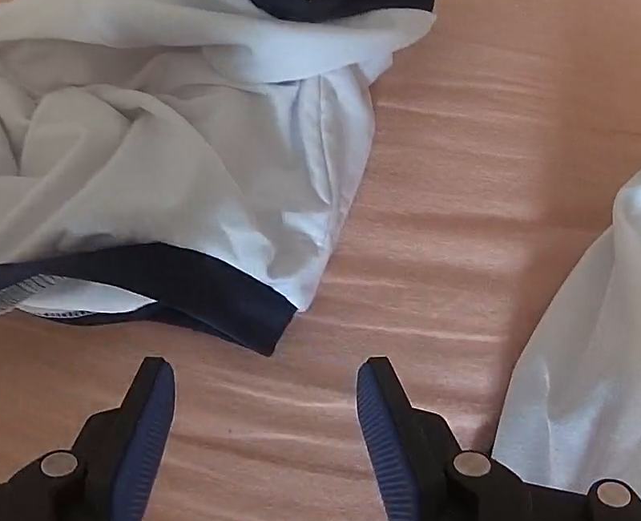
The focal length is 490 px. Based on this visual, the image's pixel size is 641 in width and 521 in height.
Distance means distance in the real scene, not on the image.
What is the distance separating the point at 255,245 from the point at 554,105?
0.387ft

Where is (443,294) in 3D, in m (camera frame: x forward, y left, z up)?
(0.150, -0.038, -0.011)

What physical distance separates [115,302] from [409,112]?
11.7 cm

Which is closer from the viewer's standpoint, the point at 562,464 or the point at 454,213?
the point at 562,464

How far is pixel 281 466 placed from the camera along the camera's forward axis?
0.472ft

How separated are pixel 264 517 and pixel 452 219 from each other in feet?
0.366

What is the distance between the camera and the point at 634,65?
0.159m

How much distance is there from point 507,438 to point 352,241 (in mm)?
79

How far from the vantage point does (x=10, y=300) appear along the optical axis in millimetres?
129

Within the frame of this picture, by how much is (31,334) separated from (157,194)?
8.8 centimetres

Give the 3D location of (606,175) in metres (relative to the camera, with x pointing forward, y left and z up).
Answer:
(0.152, -0.101, 0.028)

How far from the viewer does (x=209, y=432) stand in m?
0.149

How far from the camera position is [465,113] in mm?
164

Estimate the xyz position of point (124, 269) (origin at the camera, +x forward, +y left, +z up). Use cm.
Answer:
(13.0, 5.4, -0.3)

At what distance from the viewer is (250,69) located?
5.77 inches

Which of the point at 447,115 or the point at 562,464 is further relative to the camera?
the point at 447,115

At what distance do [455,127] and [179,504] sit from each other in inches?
6.19

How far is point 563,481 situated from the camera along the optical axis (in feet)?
0.412

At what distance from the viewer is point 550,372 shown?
137 mm

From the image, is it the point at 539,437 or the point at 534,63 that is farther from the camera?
the point at 534,63

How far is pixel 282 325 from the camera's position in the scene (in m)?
0.150
